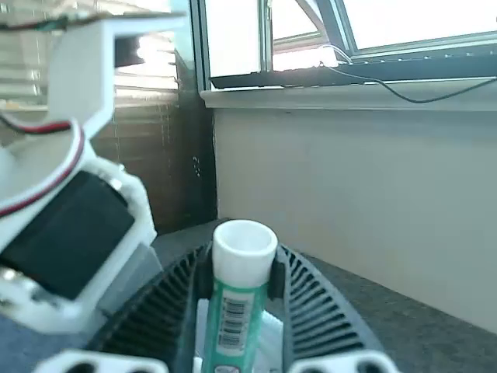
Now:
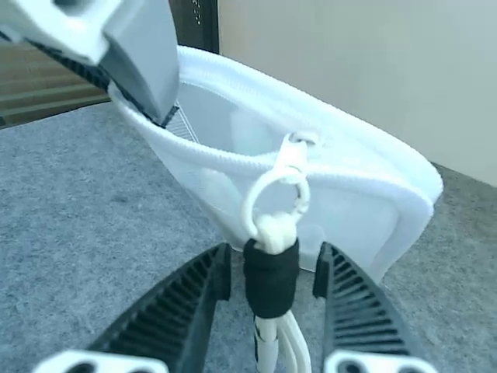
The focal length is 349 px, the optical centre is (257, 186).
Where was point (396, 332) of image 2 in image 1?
on the gripper
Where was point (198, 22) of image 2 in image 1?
[197, 174]
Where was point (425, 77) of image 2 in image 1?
[410, 223]
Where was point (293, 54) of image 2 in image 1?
[287, 200]
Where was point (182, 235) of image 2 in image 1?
out of view
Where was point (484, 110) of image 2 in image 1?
[474, 254]
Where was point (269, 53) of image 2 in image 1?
[265, 199]
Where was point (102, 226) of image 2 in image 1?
out of view
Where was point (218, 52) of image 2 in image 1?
[218, 198]
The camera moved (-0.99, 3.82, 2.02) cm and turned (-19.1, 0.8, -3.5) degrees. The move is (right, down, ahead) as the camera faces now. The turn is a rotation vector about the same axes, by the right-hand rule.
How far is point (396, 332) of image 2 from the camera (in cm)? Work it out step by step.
In image 1: it moves with the camera, so can't triangulate
Depth by eye: about 8.6 cm
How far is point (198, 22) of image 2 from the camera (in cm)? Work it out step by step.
In image 1: (197, 174)
Lens distortion: small
Corrected for the turn = (197, 174) rotated by (19.1, -0.8, 3.5) degrees = (192, 47)
Parallax in y = 47 - 22 = 25 px
Pixels from centre = 47 - 186 = -139 px
Depth = (focal length * move down - pixels from centre * move ahead) / parallax = (349 * 3.82 - (-139) * 2.02) / 25 = (1333.18 - (-280.78)) / 25 = 1613.96 / 25 = 64.6 cm
